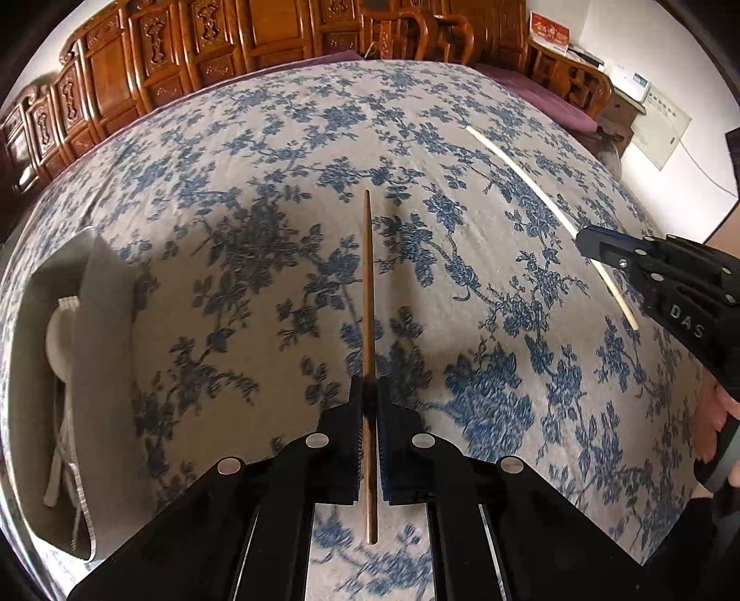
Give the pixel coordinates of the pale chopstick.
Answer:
[518, 176]

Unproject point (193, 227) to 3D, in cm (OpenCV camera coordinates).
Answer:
(-13.5, -6.7, 18.0)

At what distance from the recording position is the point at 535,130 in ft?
0.919

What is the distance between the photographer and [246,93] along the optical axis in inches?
12.27

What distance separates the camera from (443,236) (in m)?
0.177

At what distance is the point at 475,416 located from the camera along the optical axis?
0.421ft

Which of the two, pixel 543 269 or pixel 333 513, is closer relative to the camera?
pixel 333 513

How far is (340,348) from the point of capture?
143 millimetres

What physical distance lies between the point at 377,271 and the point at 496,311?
0.241ft

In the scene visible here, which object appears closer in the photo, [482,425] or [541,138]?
[482,425]

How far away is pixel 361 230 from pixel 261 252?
6.6 centimetres

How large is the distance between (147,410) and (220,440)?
0.179 feet

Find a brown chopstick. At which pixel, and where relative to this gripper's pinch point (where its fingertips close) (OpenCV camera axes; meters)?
(368, 287), offset (0.000, -0.049, 0.019)

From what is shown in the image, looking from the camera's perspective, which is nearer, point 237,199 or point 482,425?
point 482,425

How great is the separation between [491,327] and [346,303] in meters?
0.082

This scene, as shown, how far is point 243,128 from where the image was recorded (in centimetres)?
25.0

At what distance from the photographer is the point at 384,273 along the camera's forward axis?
0.163m

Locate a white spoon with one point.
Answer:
(60, 333)

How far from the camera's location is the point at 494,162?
0.739 feet

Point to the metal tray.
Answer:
(100,296)

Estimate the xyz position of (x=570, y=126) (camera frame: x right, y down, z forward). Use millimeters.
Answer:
(660, -619, 605)
